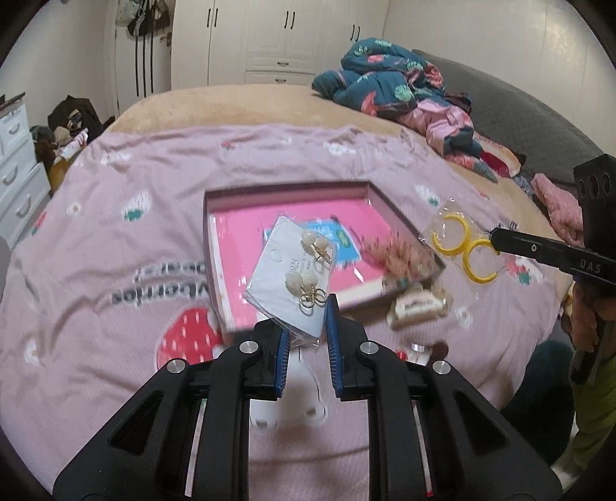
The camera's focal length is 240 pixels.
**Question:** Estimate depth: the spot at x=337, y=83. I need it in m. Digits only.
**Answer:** 1.138

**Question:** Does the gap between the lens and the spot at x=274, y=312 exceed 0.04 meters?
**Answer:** Yes.

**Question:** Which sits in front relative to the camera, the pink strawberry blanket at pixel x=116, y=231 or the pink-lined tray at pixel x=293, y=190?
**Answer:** pink strawberry blanket

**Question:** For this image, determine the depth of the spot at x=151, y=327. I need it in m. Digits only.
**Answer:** 0.206

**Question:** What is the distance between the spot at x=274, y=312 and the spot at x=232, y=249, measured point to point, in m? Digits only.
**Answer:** 0.229

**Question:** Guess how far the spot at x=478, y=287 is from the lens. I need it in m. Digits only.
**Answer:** 0.163

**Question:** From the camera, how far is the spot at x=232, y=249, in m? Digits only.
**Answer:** 0.305

